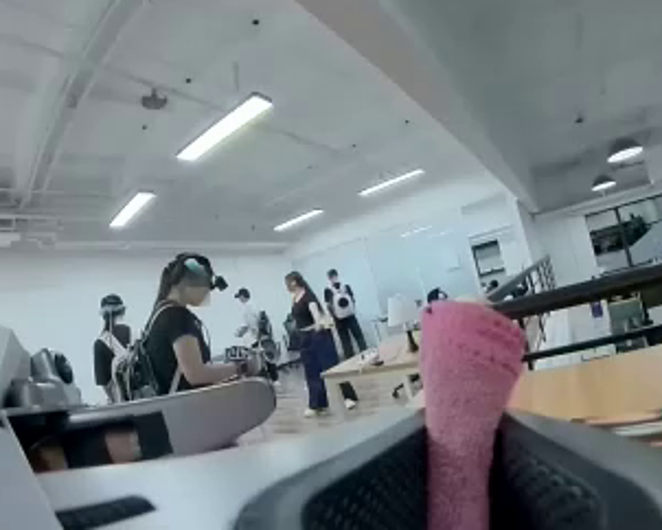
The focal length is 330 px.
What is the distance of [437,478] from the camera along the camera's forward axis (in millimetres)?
83

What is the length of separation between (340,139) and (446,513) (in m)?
5.38

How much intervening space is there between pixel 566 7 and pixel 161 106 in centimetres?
435.3

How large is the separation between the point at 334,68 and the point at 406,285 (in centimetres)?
382.1

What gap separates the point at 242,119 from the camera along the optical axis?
277.4cm

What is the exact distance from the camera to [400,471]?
0.08m

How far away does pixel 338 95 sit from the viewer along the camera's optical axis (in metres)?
3.98

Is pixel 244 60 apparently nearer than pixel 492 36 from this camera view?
No

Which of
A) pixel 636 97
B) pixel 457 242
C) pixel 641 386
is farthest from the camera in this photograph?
pixel 457 242

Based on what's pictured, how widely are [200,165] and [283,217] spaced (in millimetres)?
2225

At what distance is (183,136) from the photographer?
434.1 centimetres

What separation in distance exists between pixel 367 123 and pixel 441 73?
11.090ft

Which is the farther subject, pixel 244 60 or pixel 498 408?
pixel 244 60

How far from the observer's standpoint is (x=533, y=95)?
342.3 cm

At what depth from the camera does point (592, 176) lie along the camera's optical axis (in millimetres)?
4686

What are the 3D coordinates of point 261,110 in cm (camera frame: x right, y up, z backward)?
(-62.4, 124.8, -268.7)

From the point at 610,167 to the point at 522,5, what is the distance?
429.4 cm

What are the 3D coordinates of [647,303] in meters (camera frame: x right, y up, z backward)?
(6.406, -0.943, -4.686)

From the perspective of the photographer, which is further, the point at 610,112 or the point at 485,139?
the point at 610,112

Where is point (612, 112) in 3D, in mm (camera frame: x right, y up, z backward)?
(4177, 2451, -3500)

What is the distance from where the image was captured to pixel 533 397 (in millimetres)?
795

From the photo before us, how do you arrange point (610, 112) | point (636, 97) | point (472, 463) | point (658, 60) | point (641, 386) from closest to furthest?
point (472, 463) → point (641, 386) → point (658, 60) → point (636, 97) → point (610, 112)

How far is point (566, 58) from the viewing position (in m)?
2.69
